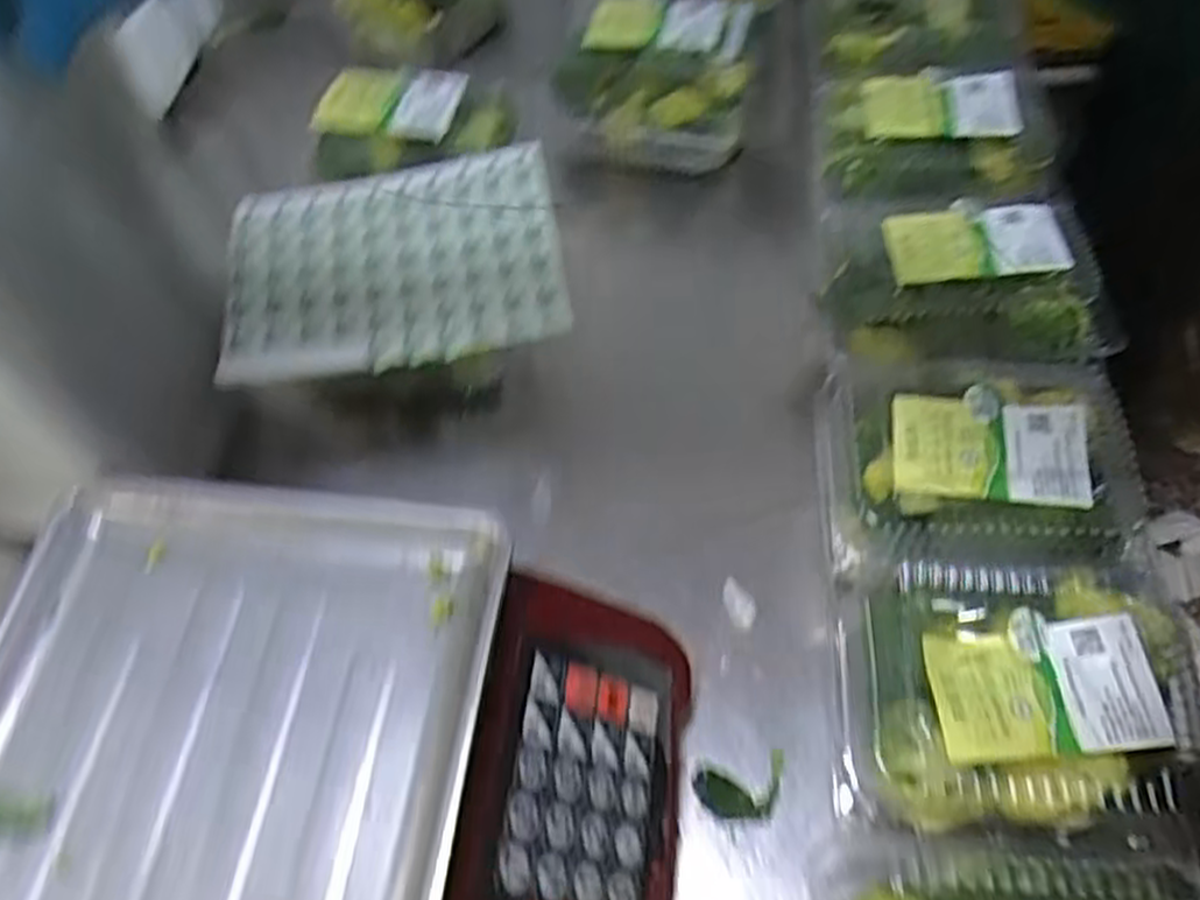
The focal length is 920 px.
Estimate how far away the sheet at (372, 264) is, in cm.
58.1
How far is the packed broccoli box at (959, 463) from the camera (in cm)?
52.7
